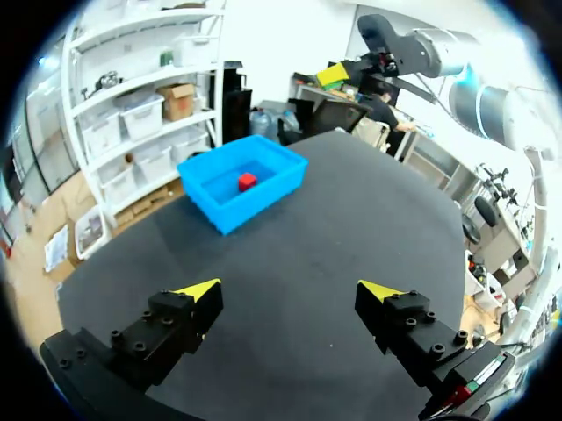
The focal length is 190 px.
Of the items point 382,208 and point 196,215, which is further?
point 382,208

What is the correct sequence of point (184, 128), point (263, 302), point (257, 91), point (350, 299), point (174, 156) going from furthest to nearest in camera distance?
1. point (257, 91)
2. point (184, 128)
3. point (174, 156)
4. point (350, 299)
5. point (263, 302)

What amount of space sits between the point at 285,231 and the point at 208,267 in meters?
0.15

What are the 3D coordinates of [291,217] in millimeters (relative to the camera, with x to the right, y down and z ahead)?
(6, 5, 365)

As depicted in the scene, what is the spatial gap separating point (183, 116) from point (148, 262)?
1.25m

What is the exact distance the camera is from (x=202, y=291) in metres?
0.08

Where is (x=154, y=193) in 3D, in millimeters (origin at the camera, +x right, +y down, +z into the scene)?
(-1091, -172, 1206)

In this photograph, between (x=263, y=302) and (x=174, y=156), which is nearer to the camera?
(x=263, y=302)

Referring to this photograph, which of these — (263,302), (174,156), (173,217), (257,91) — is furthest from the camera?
(257,91)

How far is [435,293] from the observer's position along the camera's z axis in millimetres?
280

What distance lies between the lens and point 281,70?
1843mm

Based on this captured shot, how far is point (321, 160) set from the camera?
0.55 metres

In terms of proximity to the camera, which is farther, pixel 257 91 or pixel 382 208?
pixel 257 91

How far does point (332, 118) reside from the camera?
3.485ft

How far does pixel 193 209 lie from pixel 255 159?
22.4cm

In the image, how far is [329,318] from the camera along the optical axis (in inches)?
9.34

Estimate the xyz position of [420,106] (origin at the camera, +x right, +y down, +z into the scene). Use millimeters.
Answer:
(1981, -1635, 1915)

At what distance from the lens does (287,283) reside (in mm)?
268

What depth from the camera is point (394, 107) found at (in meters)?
2.19

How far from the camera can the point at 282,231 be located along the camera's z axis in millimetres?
335

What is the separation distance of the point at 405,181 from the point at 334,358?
62.6cm

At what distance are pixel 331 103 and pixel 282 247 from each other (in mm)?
976

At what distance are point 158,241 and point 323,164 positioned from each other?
1.554ft
